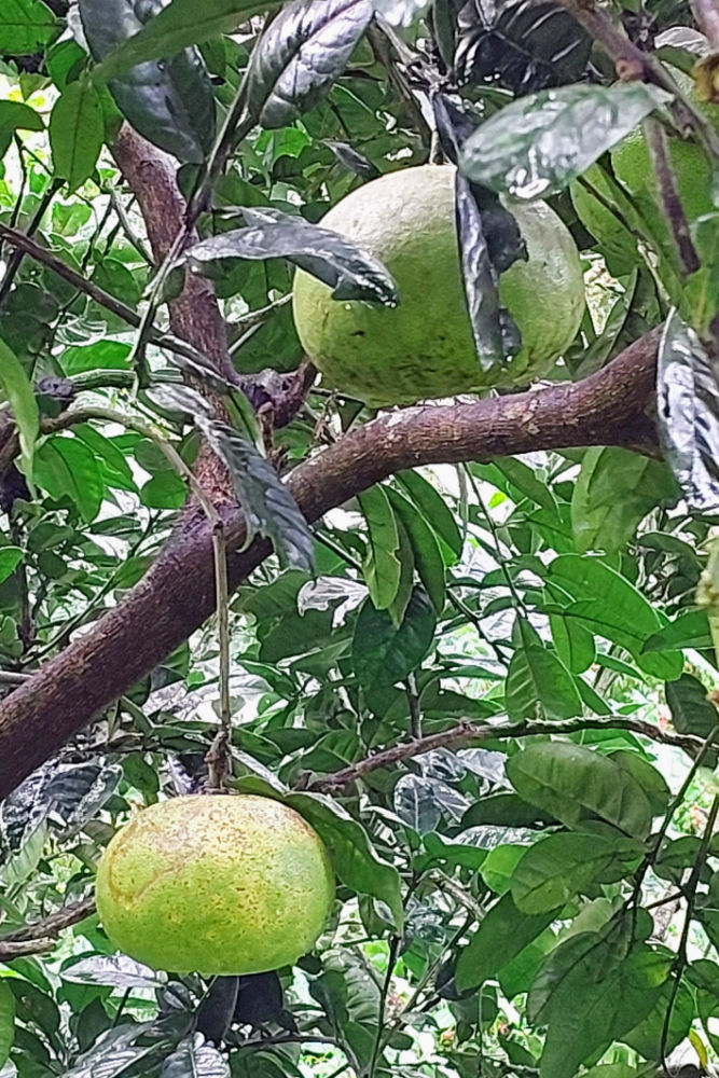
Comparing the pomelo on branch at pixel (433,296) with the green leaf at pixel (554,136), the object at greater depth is the pomelo on branch.
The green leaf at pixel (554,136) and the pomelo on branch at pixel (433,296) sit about thirty-one centimetres from each other.
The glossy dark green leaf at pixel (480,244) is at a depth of one hundred one centimetres.
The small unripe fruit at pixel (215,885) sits one hundred seventeen centimetres from the camera.
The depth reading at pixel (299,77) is one hundred two centimetres.
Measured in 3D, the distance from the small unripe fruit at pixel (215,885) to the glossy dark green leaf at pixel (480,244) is forty centimetres.
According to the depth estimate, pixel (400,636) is one hundred fifty-eight centimetres from the camera.
